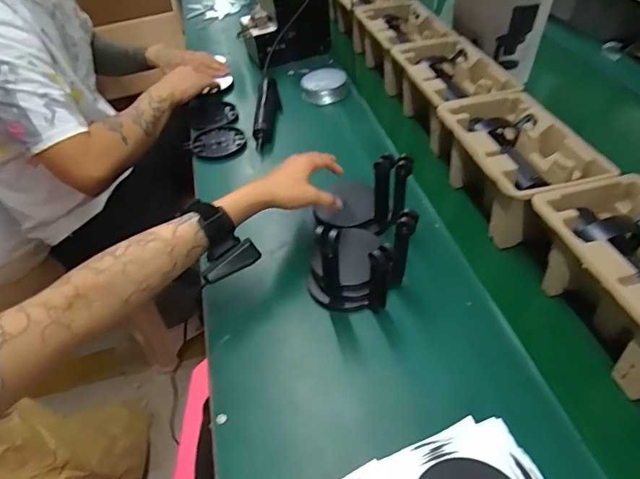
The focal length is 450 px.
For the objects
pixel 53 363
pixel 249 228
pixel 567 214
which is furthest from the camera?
pixel 53 363

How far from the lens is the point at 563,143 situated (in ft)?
2.019

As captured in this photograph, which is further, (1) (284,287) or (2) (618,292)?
(1) (284,287)

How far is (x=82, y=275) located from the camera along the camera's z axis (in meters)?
0.419

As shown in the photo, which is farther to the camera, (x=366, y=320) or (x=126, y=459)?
(x=126, y=459)

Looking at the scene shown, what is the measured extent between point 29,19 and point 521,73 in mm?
886

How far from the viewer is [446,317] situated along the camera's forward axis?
0.543m

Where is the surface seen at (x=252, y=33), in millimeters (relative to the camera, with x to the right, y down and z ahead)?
(-149, -456, 987)

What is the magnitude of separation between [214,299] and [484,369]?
328 mm

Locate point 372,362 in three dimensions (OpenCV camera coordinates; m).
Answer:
(0.061, 0.144, 0.521)

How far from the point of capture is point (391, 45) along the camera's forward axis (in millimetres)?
834

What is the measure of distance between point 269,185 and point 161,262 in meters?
0.156

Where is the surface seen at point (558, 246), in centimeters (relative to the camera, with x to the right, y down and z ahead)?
(27.2, 0.8, 51.1)

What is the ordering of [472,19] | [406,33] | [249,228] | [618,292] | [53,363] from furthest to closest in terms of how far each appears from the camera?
[53,363], [406,33], [472,19], [249,228], [618,292]

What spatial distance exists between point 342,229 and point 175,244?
0.236 metres

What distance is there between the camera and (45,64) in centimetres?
67.6

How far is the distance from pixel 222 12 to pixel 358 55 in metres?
0.530

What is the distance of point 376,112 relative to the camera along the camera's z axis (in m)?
1.071

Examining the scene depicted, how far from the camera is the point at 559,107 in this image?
4.312ft

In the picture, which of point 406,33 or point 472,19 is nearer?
point 472,19

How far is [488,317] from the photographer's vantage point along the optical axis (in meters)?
0.538

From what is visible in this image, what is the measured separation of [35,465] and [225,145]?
0.655m

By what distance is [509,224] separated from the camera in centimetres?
59.5
